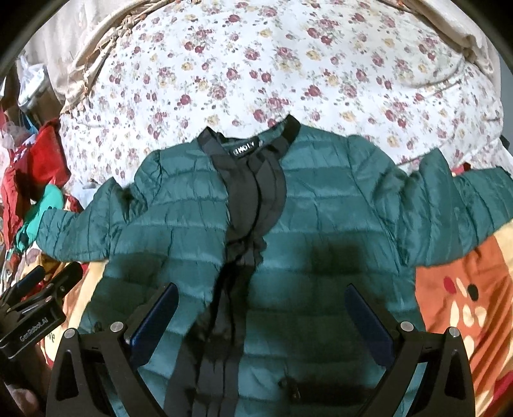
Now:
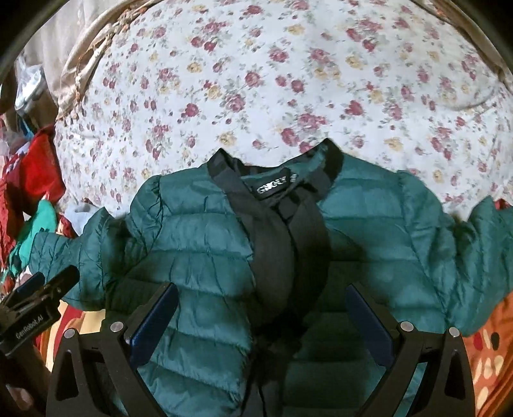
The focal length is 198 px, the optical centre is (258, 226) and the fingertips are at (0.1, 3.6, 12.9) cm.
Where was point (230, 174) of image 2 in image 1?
[213, 143]
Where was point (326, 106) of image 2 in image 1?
[289, 91]
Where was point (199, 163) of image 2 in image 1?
[190, 139]
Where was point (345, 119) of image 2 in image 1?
[305, 100]
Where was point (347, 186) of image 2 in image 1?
[302, 146]
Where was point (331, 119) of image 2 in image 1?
[293, 101]
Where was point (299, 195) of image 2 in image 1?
[264, 154]
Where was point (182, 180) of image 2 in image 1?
[177, 151]
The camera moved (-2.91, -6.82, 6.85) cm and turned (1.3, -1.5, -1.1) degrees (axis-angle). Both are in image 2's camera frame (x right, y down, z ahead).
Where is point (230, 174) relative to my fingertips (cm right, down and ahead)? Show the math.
In image 1: (213, 143)
Lens distortion: too large to triangulate
Depth by eye ≈ 24.0 cm
Right of the camera ≈ -3.6 cm
Down from the camera ≈ -6.5 cm
From the fingertips = (right, down, depth) - fingertips = (-3.6, -6.5, 24.0) - (0.1, 3.6, 12.9) = (-3.7, -10.1, 11.1) cm
If I closed now, would that point be between the fingertips? no
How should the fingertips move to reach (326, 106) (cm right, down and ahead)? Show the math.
In image 1: (289, 91)
Lens distortion: too large to triangulate
Depth by eye ≈ 23.6 cm
Right of the camera ≈ 9.9 cm
Down from the camera ≈ -17.4 cm
From the fingertips = (right, down, depth) - fingertips = (9.9, -17.4, 23.6) - (0.1, 3.6, 12.9) = (9.8, -21.0, 10.7) cm
If I closed now, would that point be between the fingertips? no
